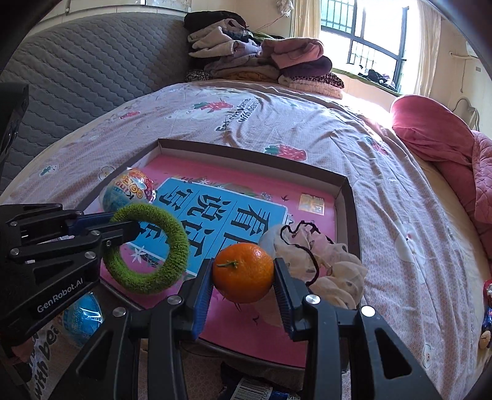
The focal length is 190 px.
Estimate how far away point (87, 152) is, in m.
0.305
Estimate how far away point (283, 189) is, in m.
0.236
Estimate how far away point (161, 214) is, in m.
0.136
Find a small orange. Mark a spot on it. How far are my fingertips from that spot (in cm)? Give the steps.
Where the fingertips would meet: at (245, 267), depth ≈ 12.9 cm
Small orange: at (243, 267), depth ≈ 10.2 cm
Forward = object depth - fingertip depth = 10.2 - 12.9 = -2.7 cm
Right of the fingertips ≈ -0.1 cm
Down from the fingertips ≈ -0.8 cm
Total distance = √(forward² + right² + down²) = √((-2.7)² + (-0.1)² + (-0.8)²) = 2.8 cm
